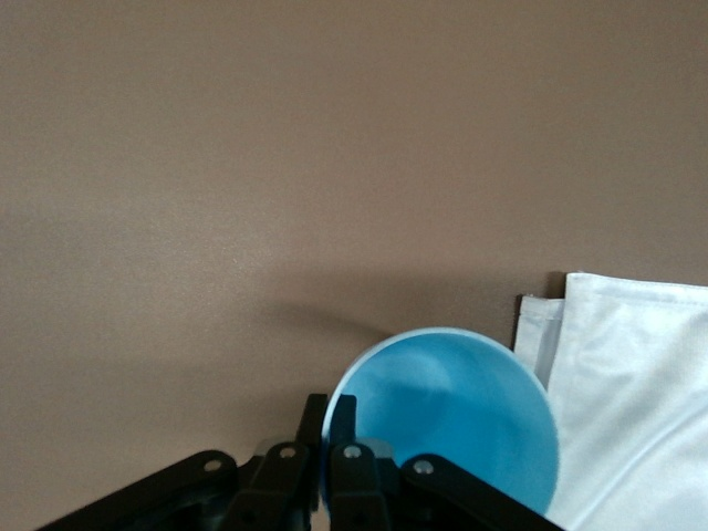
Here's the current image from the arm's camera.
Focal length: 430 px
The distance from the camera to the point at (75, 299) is 20.5 centimeters.
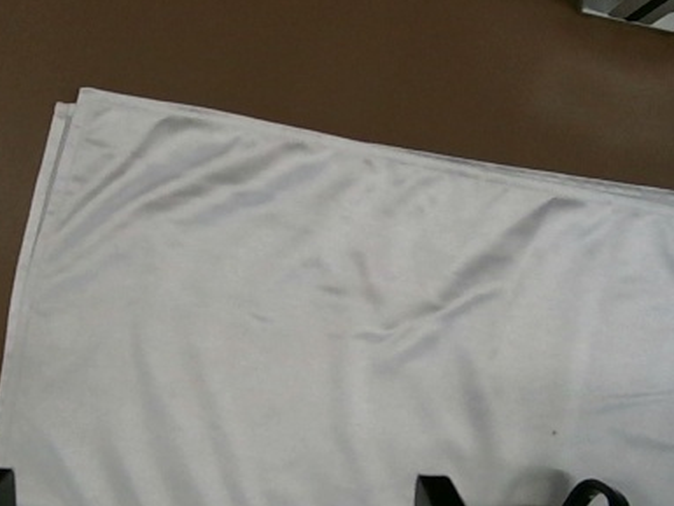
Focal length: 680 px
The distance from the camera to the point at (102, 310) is 52.4 centimeters.
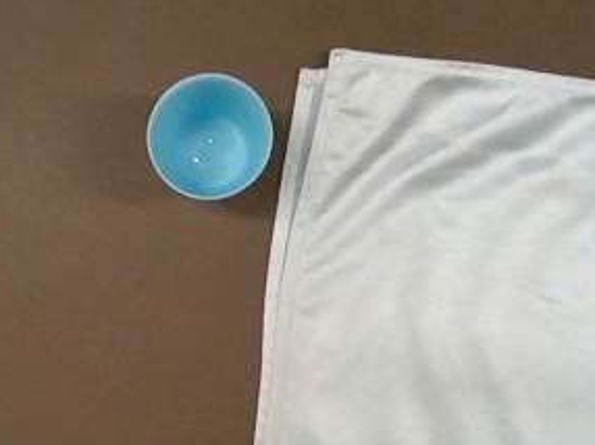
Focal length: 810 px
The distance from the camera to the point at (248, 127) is 56.2 centimeters.
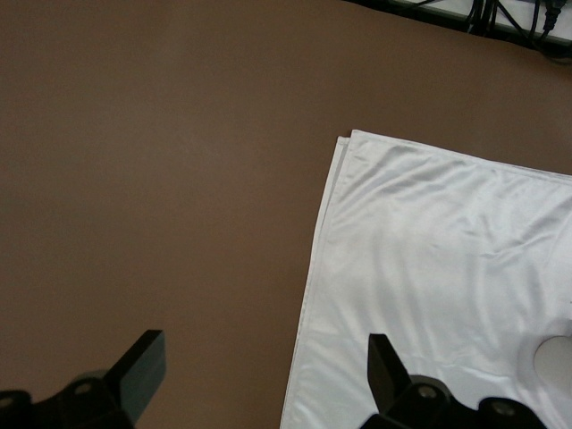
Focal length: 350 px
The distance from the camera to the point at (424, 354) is 58.2 centimeters.
